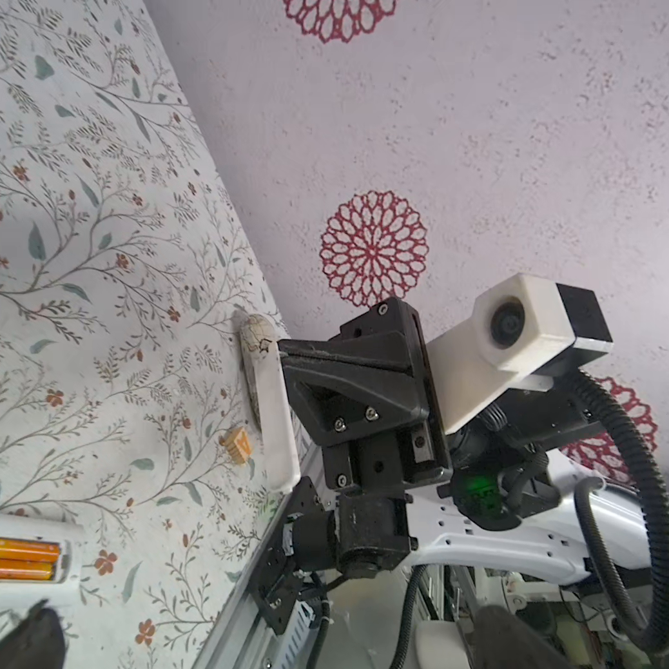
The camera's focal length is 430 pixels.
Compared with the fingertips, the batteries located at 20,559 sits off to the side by 15.2 cm left.
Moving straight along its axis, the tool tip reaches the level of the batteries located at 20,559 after 13.2 cm.
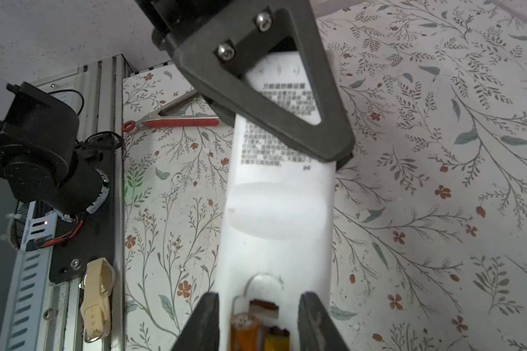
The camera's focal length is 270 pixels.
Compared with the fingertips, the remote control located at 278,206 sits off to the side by 0.9 cm right.
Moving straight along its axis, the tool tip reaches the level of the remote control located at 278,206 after 3.0 cm.
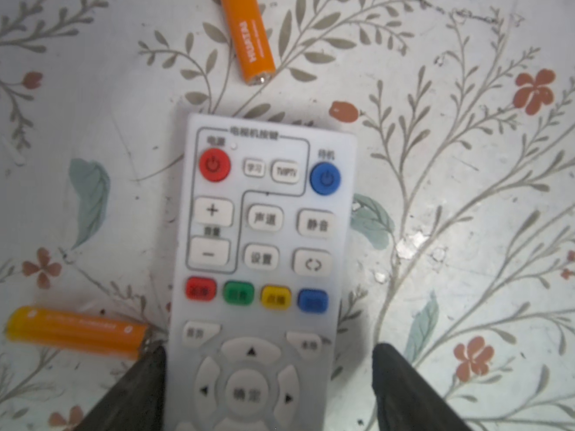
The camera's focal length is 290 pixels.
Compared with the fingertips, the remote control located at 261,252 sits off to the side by 0.3 cm left.
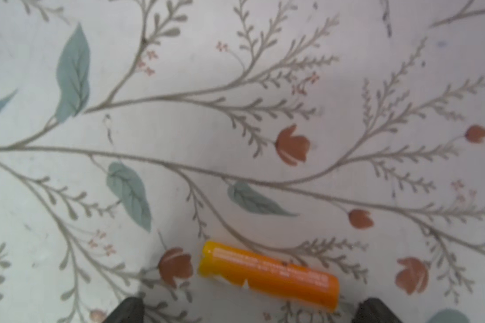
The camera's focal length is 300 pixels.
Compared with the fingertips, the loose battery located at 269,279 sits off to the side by 0.7 cm right.
